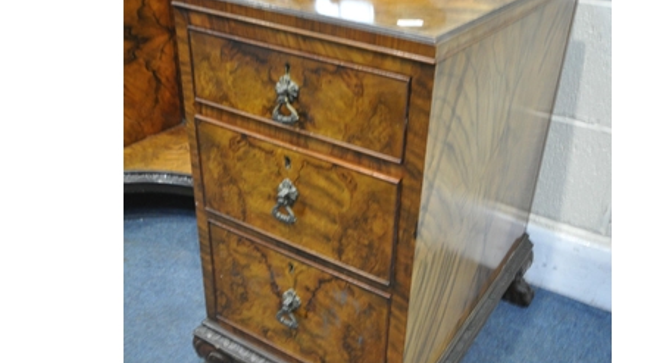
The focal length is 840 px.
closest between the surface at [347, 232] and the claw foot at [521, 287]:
surface at [347, 232]
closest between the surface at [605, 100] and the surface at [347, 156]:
surface at [347, 156]
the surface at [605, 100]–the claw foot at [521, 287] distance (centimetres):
43
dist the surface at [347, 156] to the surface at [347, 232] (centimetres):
12
